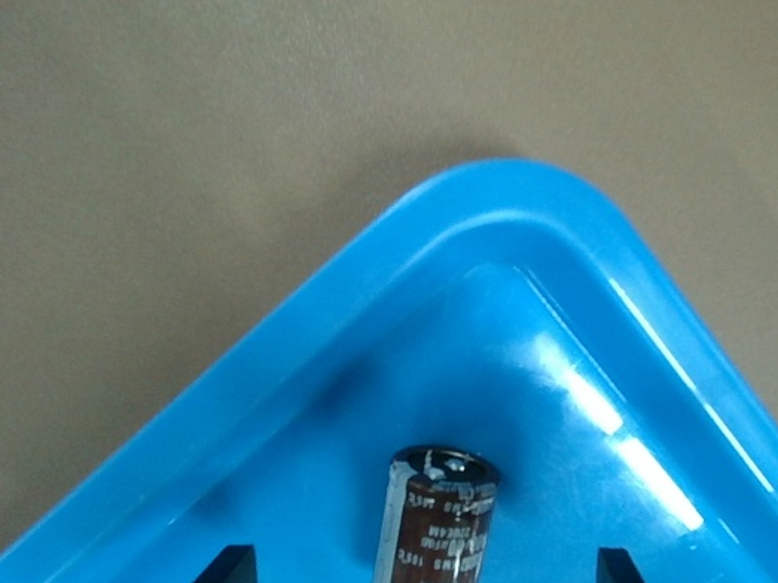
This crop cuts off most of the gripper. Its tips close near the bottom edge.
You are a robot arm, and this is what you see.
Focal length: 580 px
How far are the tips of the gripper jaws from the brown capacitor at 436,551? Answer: 2.5 centimeters
